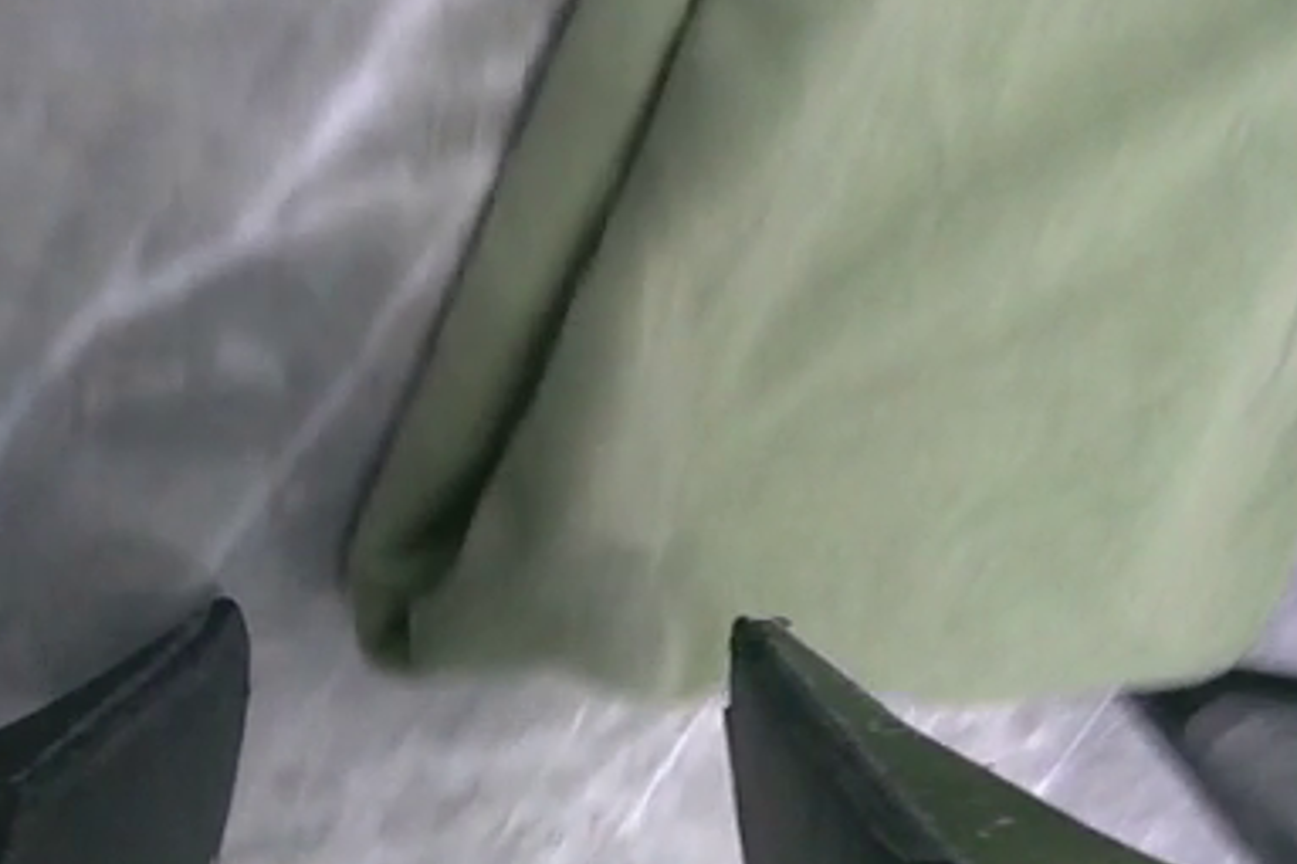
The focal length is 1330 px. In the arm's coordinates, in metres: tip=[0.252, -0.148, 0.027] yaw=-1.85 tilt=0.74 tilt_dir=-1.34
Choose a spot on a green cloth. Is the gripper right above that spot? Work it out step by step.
Green cloth: pixel (1051, 32)
Where the gripper would land: (440, 608)
Error right in the image ≈ 0.099 m
Error up in the image ≈ 0.052 m
Image right, in the arm's axes = (cos(yaw), sin(yaw)) = (cos(-1.85), sin(-1.85)) = (-0.276, -0.961)
Image up, in the arm's axes = (-sin(yaw), cos(yaw)) = (0.961, -0.276)
Move = error right × image right + error up × image up = 0.099 × (-0.276, -0.961) + 0.052 × (0.961, -0.276) = (0.023, -0.109) m
Goal = tip + move = (0.252, -0.148) + (0.023, -0.109) = (0.275, -0.257) m
Distance to move = √(0.023² + (-0.109)²) = 0.111 m
Lined up (within 0.02 m)? 0.111 ≥ 0.02, so no
